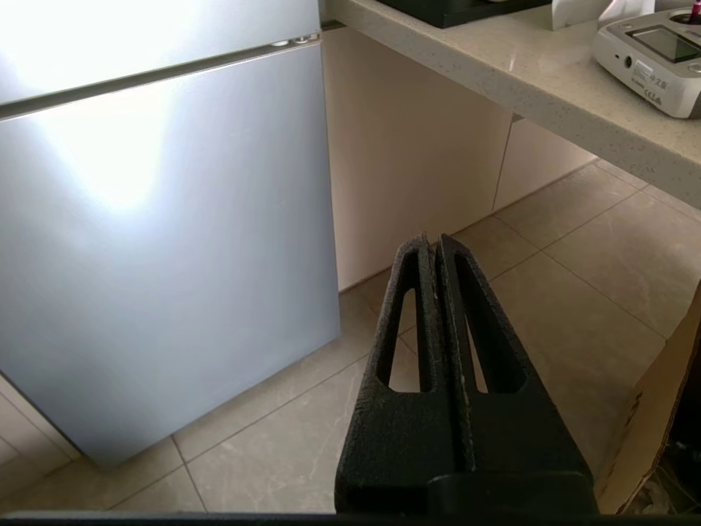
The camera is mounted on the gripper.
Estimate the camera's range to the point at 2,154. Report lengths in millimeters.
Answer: Roughly 610 millimeters from the viewpoint.
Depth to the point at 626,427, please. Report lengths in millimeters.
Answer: Roughly 987 millimeters from the viewpoint.
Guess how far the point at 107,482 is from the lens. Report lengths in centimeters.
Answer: 107.7 centimeters or so.
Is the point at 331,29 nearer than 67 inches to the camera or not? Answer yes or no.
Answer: Yes
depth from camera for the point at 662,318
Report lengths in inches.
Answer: About 51.4 inches.
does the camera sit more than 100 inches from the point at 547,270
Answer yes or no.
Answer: No
